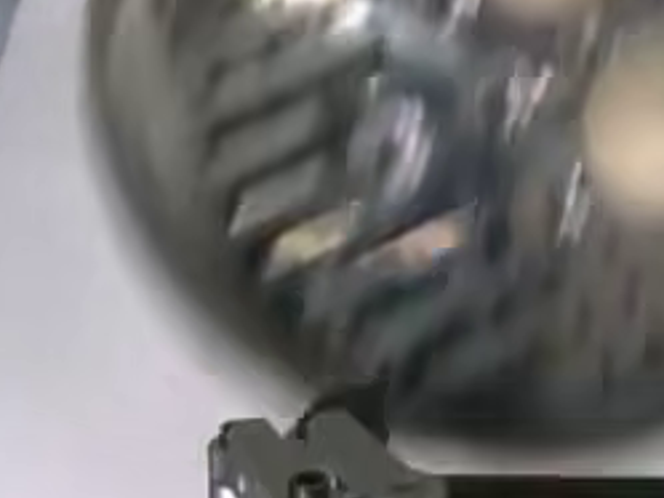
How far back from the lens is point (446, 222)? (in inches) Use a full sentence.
Along the camera's viewing axis, point (446, 222) is 14.5 inches out.
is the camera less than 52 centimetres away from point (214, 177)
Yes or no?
Yes
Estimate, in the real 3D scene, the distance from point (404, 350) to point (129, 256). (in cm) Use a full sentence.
Taking depth into account, point (404, 350) and point (129, 256) are 21.8 centimetres apart.
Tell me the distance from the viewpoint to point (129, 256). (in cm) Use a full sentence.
The z-distance from the camera to point (129, 256) is 52.5 centimetres.
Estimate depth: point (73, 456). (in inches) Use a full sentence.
The camera sees point (73, 456) at a depth of 20.3 inches.
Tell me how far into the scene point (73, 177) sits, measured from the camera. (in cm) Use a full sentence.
Seen from the camera, point (73, 177) lies at a depth of 52.9 centimetres.
